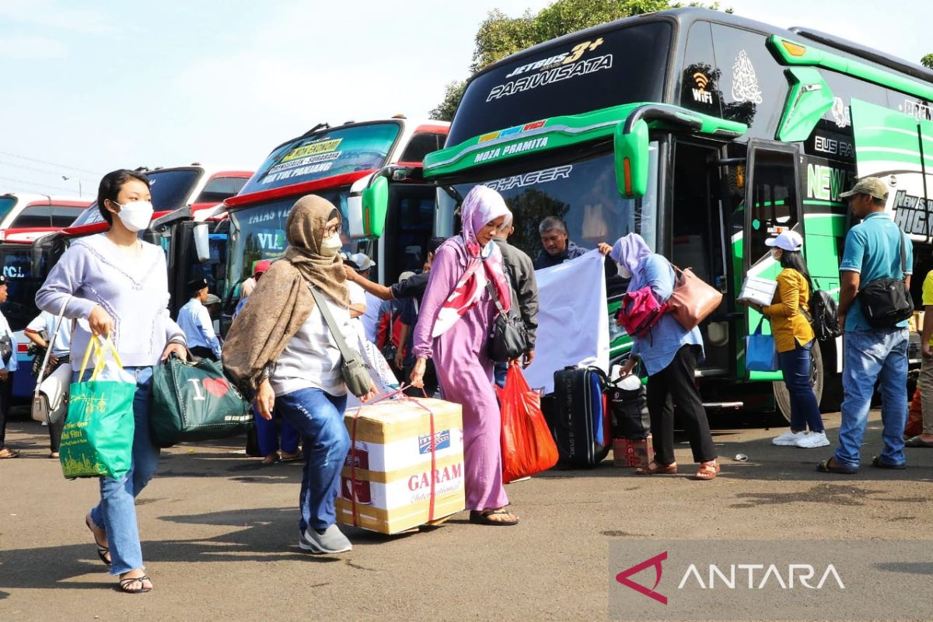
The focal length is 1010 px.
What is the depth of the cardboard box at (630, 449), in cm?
751.2
